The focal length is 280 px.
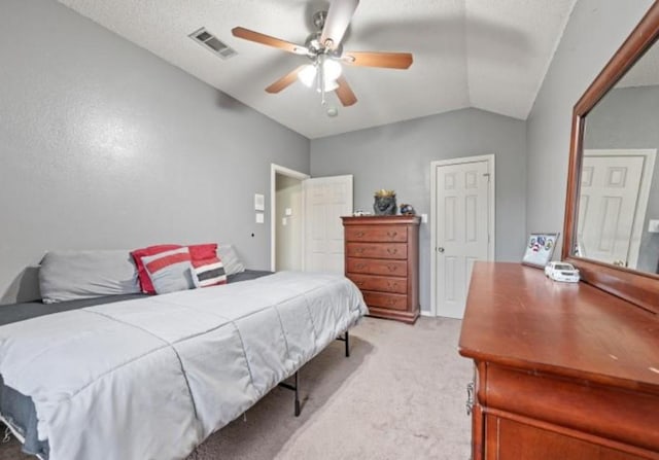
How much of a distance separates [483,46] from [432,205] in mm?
1904

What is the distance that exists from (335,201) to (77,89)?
3096 mm

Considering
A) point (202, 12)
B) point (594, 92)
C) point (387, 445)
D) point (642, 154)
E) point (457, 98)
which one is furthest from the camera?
point (457, 98)

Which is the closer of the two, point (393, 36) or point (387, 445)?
point (387, 445)

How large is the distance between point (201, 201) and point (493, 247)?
135 inches

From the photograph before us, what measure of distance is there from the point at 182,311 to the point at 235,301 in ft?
0.89

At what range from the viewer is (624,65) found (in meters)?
1.00

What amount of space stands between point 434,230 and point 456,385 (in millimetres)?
2077

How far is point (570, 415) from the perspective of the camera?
1.58 ft

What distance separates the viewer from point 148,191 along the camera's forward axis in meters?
2.42

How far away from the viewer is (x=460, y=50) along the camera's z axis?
234 cm

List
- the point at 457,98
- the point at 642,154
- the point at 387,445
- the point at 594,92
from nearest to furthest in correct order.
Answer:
the point at 642,154, the point at 594,92, the point at 387,445, the point at 457,98

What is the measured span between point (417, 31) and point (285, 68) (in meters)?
1.24

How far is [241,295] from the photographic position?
1.62 m

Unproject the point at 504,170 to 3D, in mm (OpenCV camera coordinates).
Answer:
(2117, -724, 3361)

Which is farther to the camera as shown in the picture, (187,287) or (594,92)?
(187,287)

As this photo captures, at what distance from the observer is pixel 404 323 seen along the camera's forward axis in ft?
11.2

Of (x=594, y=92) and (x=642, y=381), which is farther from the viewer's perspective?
(x=594, y=92)

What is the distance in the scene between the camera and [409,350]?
8.77 ft

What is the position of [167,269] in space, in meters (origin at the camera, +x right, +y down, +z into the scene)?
(-1.18, 0.28, 2.02)

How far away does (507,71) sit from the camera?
7.94 ft

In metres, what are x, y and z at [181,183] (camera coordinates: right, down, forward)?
(-1.43, -0.45, 2.68)

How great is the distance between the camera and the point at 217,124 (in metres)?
3.03
